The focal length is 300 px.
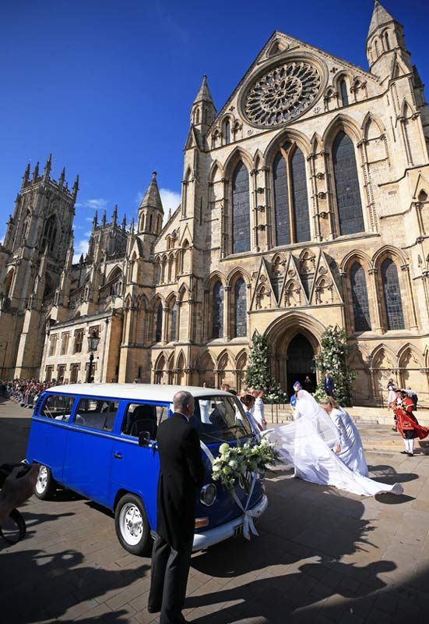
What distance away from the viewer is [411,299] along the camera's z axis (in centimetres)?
1503

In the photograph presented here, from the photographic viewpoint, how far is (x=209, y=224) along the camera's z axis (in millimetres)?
21812

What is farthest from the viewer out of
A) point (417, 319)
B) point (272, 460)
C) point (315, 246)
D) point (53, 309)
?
point (53, 309)

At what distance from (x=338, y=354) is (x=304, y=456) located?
9.09 metres

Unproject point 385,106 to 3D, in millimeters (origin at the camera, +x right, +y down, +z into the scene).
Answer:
(10261, -12346, 17828)

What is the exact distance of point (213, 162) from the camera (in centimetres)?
2270

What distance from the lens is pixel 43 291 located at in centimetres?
4466

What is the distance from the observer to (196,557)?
3738 millimetres

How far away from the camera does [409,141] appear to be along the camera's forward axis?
1571 centimetres

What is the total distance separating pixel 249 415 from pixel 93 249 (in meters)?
57.8

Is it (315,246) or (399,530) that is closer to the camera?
(399,530)

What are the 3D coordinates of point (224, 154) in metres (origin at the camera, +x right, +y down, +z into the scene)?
(0.77, -12.02, 22.58)

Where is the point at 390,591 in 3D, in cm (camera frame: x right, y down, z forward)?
(179, 285, 302)

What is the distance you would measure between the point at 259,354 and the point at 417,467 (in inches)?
385

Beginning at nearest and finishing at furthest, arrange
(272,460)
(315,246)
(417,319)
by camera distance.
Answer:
(272,460), (417,319), (315,246)

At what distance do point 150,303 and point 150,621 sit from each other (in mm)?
20244

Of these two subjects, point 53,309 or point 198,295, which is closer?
point 198,295

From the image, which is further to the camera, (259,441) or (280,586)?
(259,441)

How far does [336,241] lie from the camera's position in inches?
680

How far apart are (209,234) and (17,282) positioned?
119ft

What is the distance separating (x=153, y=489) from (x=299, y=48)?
2919cm

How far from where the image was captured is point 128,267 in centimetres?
2289

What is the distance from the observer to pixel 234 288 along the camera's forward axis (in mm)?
20094
